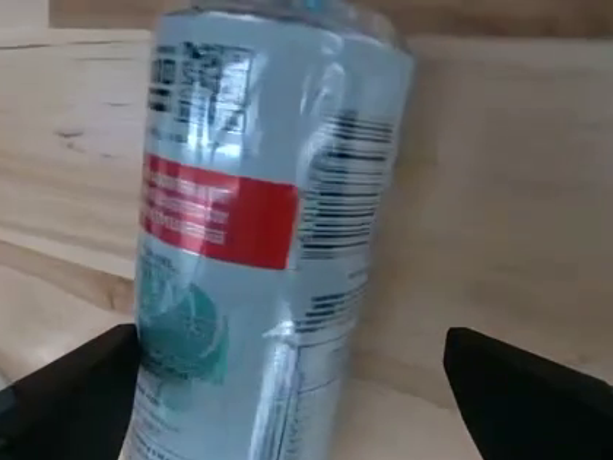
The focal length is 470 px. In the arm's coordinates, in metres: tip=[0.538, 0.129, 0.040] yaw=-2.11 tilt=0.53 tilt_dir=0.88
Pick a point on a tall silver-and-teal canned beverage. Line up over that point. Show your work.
Tall silver-and-teal canned beverage: pixel (251, 292)
Spot straight below the gripper: (305, 342)
Error right in the picture ≈ -0.005 m
Error up in the picture ≈ 0.016 m
Picture right, in the arm's axes = (cos(yaw), sin(yaw)) = (cos(-2.11), sin(-2.11)) = (-0.513, -0.858)
Picture up, in the arm's axes = (-sin(yaw), cos(yaw)) = (0.858, -0.513)
Move = error right × picture right + error up × picture up = -0.005 × (-0.513, -0.858) + 0.016 × (0.858, -0.513) = (0.016, -0.004) m
Goal = tip + move = (0.538, 0.129) + (0.016, -0.004) = (0.554, 0.125) m
Distance to move = √(0.016² + (-0.004)²) = 0.016 m
Lined up before moving (within 0.02 m)? 0.016 < 0.02, so yes
